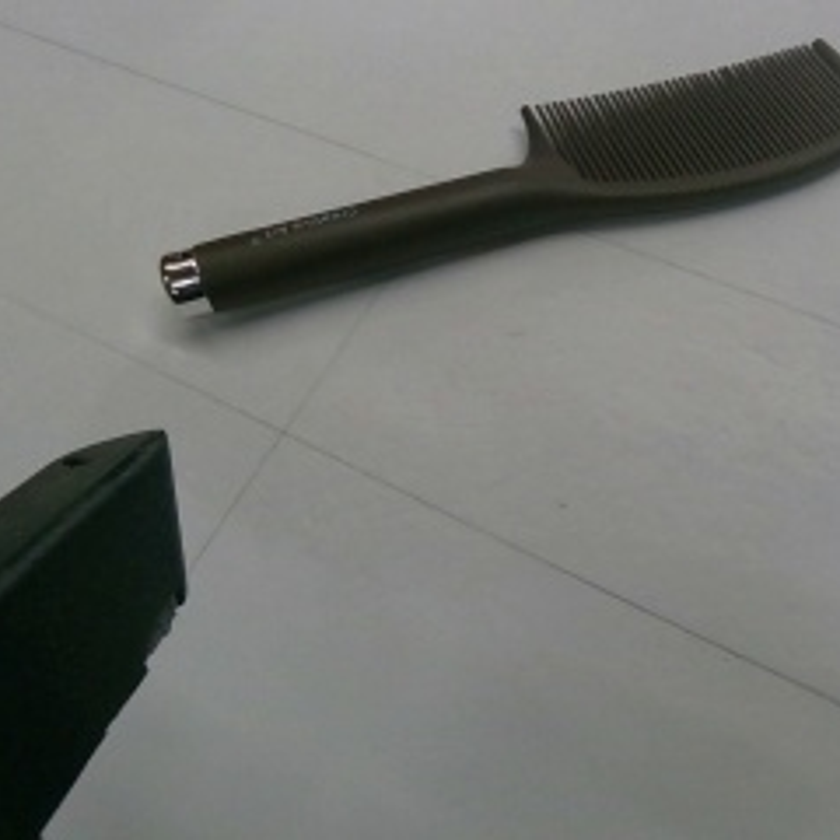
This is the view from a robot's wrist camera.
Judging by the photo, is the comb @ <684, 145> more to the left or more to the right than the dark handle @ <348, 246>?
right

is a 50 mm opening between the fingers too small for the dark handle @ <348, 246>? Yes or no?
no

